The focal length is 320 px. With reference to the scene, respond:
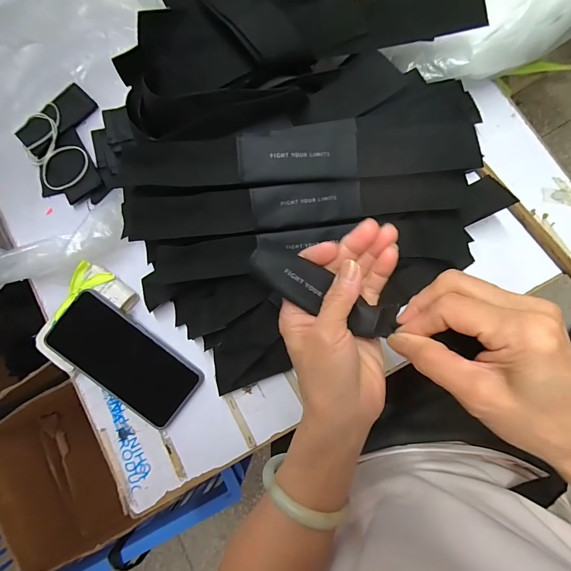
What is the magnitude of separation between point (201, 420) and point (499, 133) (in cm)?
47.5

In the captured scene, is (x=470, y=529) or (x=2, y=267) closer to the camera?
(x=470, y=529)

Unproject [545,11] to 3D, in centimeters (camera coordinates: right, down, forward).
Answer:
(24.2, -25.5, 29.9)

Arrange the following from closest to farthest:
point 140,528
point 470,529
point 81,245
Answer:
point 470,529, point 81,245, point 140,528

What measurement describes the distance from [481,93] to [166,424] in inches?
20.78

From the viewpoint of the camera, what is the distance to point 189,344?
1.226 ft

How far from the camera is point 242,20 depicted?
1.010ft

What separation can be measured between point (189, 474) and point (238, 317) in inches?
7.43

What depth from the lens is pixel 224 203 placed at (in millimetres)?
282

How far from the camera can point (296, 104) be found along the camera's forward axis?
309mm

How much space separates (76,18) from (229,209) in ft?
1.065

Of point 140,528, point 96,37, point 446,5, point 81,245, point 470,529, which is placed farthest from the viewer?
point 140,528

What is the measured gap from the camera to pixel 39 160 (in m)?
0.416

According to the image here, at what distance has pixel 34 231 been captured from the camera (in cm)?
41.2

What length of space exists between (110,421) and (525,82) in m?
1.462

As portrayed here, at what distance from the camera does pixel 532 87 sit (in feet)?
3.630

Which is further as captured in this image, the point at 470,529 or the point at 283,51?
the point at 283,51

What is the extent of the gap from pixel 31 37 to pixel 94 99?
0.080m

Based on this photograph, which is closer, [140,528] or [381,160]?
[381,160]

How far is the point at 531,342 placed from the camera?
0.150 metres

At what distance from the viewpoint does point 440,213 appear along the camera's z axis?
1.083 feet

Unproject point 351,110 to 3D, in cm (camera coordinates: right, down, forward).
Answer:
(6.2, -16.5, 30.3)

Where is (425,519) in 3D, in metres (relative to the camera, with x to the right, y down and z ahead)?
(0.110, 0.184, 0.252)
